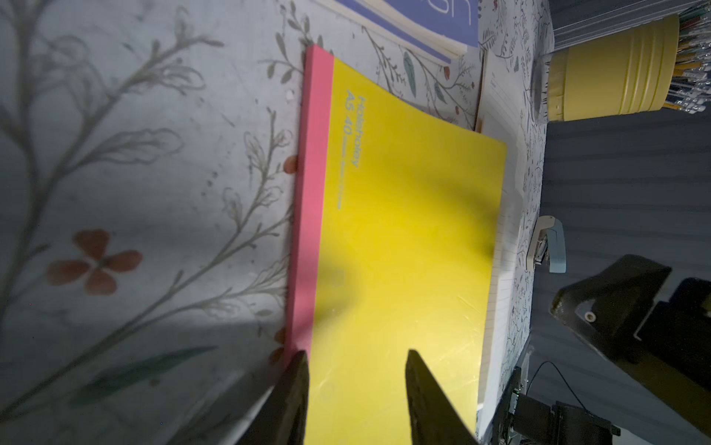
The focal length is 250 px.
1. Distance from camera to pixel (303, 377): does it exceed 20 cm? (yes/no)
no
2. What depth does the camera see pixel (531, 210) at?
54.7 cm
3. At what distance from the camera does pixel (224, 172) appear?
7.5 cm
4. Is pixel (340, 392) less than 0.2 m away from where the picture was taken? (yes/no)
yes
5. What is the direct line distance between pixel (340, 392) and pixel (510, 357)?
49.8 cm
